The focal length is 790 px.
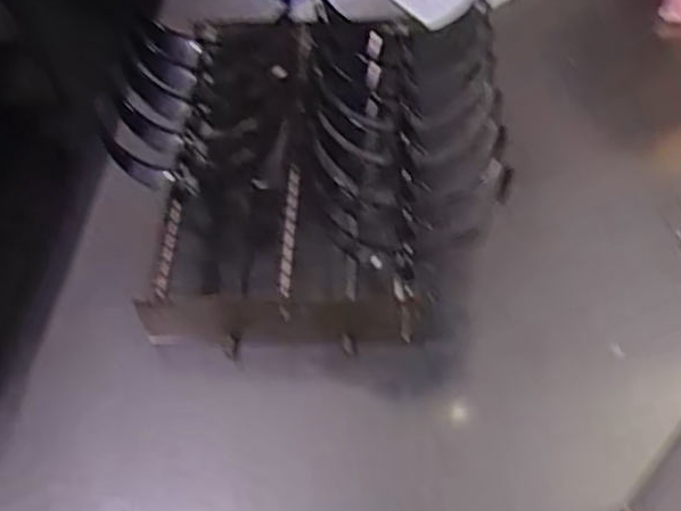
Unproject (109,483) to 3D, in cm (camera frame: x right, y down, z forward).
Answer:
(-41.0, 40.5, 141.4)

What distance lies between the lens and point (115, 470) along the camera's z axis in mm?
1424

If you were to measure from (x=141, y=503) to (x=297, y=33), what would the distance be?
3.214 ft

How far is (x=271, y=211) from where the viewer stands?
0.672 m

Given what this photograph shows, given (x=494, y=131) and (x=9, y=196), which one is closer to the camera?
(x=494, y=131)

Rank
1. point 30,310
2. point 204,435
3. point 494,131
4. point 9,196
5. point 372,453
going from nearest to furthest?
point 494,131 < point 372,453 < point 204,435 < point 9,196 < point 30,310

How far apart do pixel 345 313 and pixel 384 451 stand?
23.05 inches

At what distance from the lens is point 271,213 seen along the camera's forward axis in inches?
26.43

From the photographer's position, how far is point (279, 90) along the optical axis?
69.7cm

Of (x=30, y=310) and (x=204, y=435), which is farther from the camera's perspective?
(x=30, y=310)

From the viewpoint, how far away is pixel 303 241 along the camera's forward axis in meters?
0.668

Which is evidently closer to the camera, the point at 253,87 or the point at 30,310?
the point at 253,87

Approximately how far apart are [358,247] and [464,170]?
0.315 ft

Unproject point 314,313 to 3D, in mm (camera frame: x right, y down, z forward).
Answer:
(-18, 42, 567)

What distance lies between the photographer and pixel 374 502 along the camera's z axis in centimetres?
111.4

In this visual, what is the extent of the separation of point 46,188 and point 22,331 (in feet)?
1.140

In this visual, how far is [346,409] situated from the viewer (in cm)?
109.1

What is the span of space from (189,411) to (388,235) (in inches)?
33.20

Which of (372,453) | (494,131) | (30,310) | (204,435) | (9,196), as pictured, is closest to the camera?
(494,131)

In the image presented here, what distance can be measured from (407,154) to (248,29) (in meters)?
0.234

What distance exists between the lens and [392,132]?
0.610 metres

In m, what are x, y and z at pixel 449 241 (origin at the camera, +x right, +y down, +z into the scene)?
(0.079, -0.010, 0.572)

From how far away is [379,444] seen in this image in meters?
1.091
